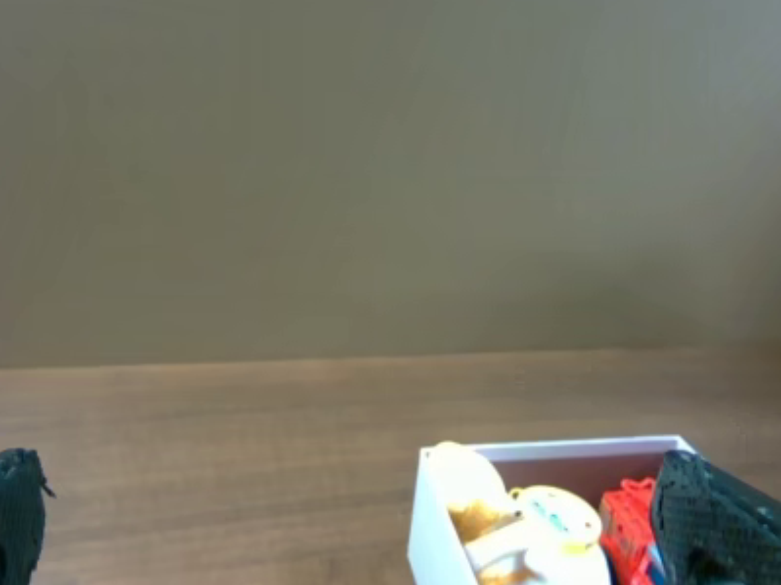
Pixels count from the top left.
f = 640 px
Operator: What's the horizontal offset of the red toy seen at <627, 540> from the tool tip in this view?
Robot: Right by 16.9 cm
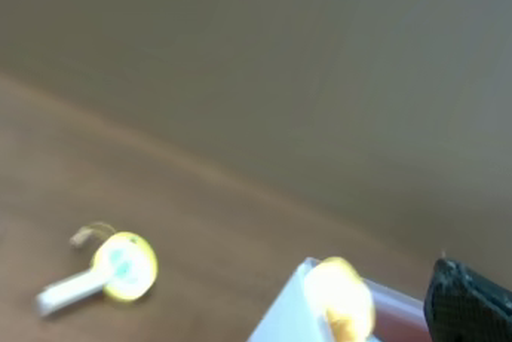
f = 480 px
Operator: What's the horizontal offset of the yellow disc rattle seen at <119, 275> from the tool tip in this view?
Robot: Left by 6.1 cm
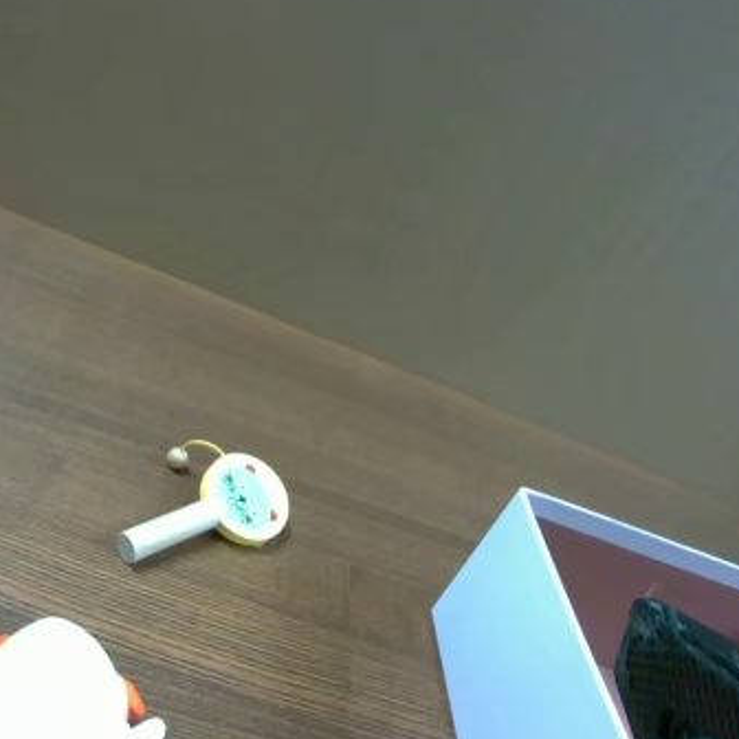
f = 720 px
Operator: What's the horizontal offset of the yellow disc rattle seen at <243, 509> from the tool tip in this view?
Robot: Left by 2.0 cm
